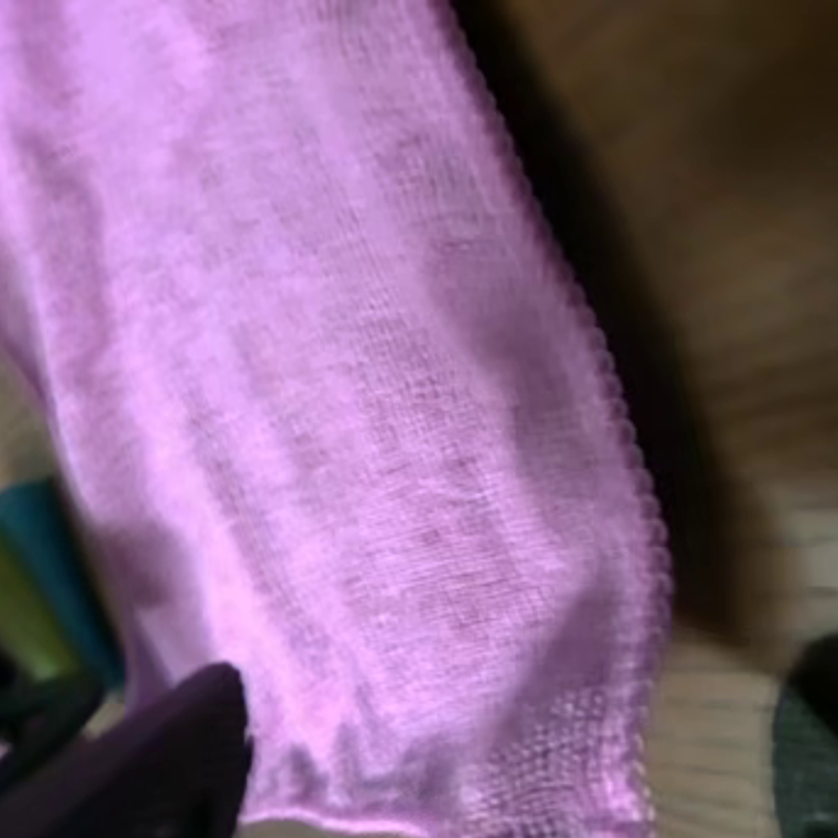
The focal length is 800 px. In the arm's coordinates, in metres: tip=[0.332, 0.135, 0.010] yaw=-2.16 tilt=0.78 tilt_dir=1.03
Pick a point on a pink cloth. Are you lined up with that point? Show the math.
Pink cloth: at (199, 184)
Spot straight below the gripper: (531, 708)
Gap right in the picture: about -0.116 m
Gap up in the picture: about 0.048 m
Picture right, in the arm's axes = (cos(yaw), sin(yaw)) = (cos(-2.16), sin(-2.16)) = (-0.556, -0.831)
Picture up, in the arm's axes = (-sin(yaw), cos(yaw)) = (0.831, -0.556)
Move = gap right * picture right + gap up * picture up = -0.116 * (-0.556, -0.831) + 0.048 * (0.831, -0.556) = (0.104, 0.070) m
New position = tip + move = (0.332, 0.135) + (0.104, 0.070) = (0.436, 0.205) m
Distance to move = sqrt(0.104^2 + 0.070^2) = 0.125 m
Lined up (within 0.02 m)? 0.125 >= 0.02, so no
